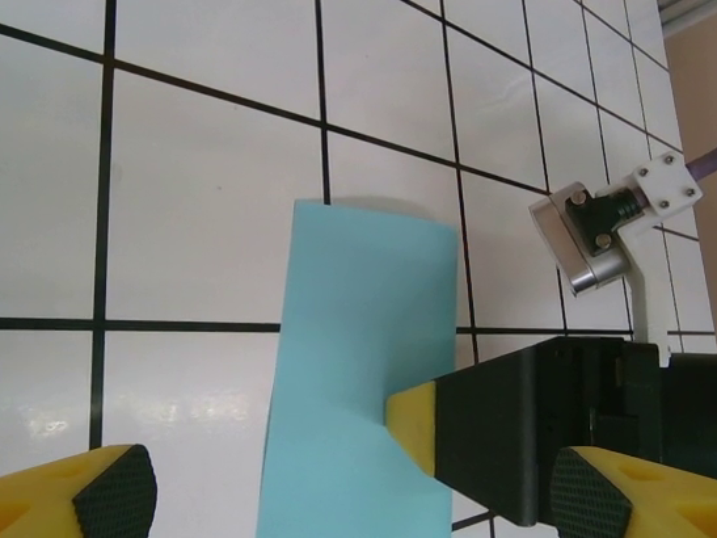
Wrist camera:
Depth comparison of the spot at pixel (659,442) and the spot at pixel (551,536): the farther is the spot at pixel (551,536).
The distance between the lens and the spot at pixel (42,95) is 18 cm.
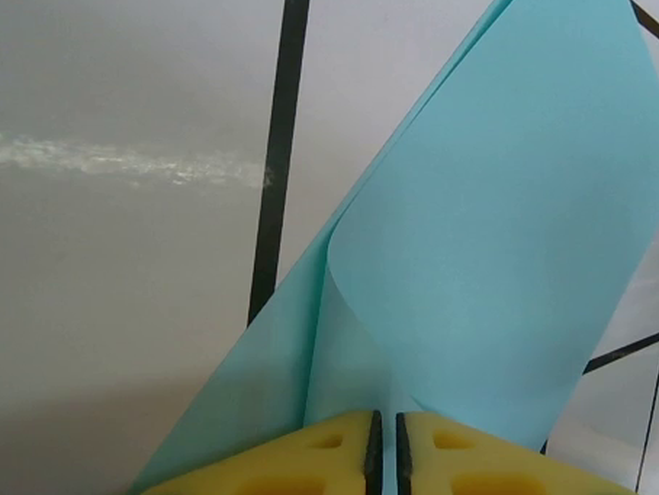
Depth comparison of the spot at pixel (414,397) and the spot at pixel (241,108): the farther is the spot at pixel (414,397).
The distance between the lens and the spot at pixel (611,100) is 14 cm.
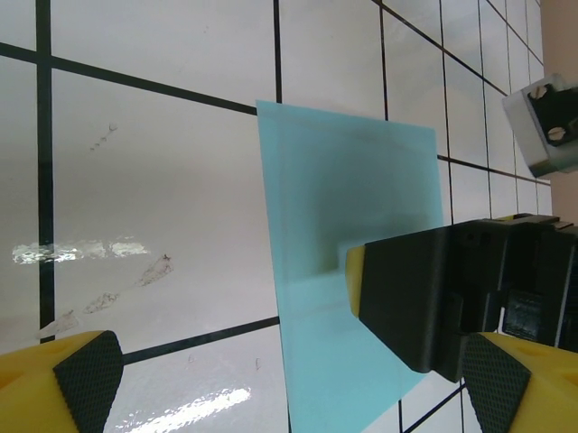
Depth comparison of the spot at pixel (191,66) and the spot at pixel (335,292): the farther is the spot at pixel (335,292).
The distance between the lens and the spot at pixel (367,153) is 23 cm.
